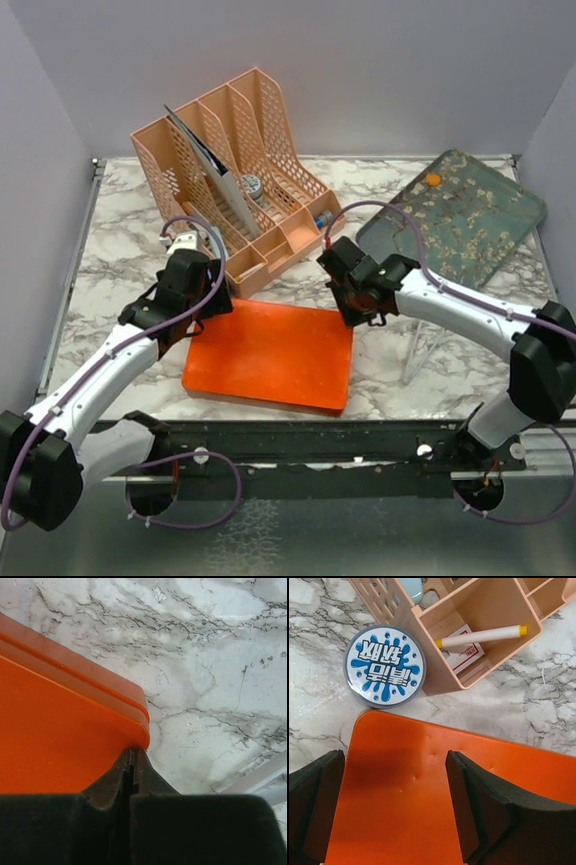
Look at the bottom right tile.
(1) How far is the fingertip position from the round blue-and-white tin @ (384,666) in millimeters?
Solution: 75 millimetres.
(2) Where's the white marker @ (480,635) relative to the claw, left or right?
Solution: Right.
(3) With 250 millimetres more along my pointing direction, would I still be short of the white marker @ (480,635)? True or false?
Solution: False.
